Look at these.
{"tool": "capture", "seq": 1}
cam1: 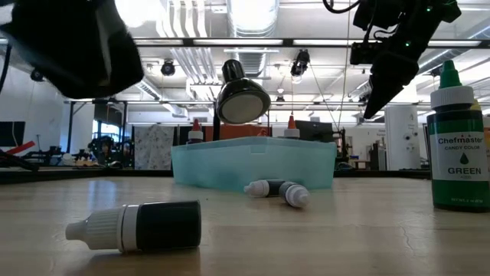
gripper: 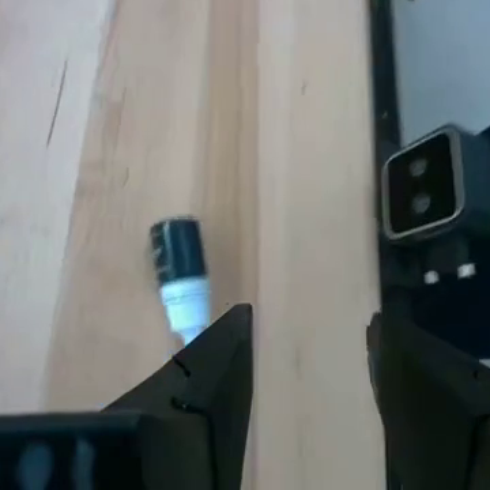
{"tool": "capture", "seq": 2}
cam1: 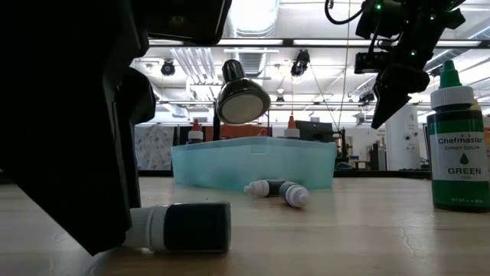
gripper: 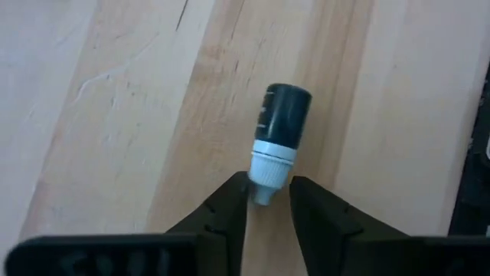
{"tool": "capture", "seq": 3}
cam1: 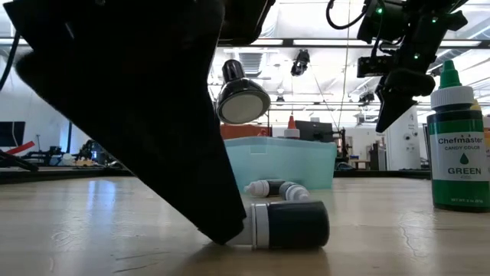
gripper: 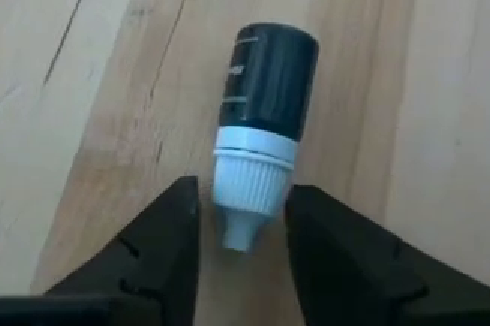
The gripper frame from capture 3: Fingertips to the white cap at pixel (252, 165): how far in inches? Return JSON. {"value_in": 0.6}
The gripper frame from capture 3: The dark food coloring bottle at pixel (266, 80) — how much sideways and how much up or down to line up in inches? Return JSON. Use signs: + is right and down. {"right_in": 0.1, "down_in": -1.1}
